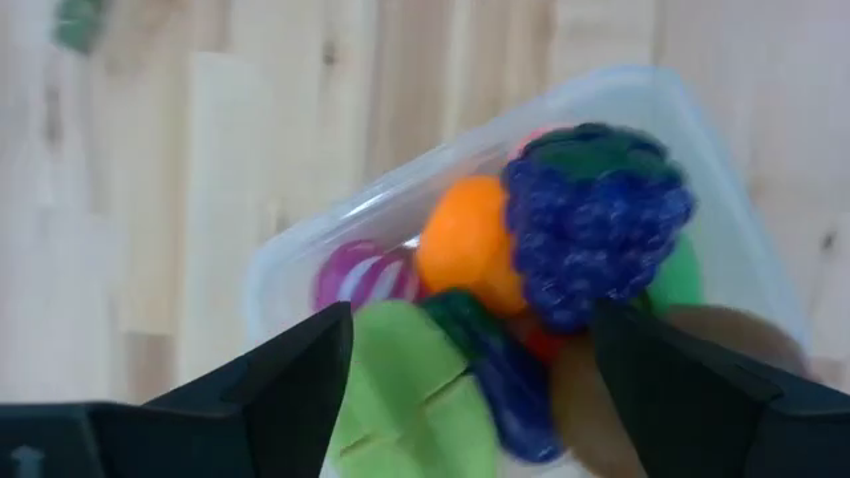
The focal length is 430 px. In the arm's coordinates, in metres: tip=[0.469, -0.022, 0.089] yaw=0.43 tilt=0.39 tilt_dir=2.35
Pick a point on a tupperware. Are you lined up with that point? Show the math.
Tupperware: pixel (717, 199)
Going straight down, the gripper lands at: (473, 305)
Gap right in the picture ≈ 0.103 m
Gap up in the picture ≈ 0.039 m
Picture right, in the arm's axes = (cos(yaw), sin(yaw)) = (cos(0.43), sin(0.43)) = (0.909, 0.417)
Picture up, in the arm's axes = (-sin(yaw), cos(yaw)) = (-0.417, 0.909)
Move = gap right * picture right + gap up * picture up = 0.103 * (0.909, 0.417) + 0.039 * (-0.417, 0.909) = (0.077, 0.078) m
Target = tip + move = (0.469, -0.022) + (0.077, 0.078) = (0.546, 0.056) m
Distance to move = sqrt(0.077^2 + 0.078^2) = 0.110 m
Lined up (within 0.02 m)? 0.110 >= 0.02, so no
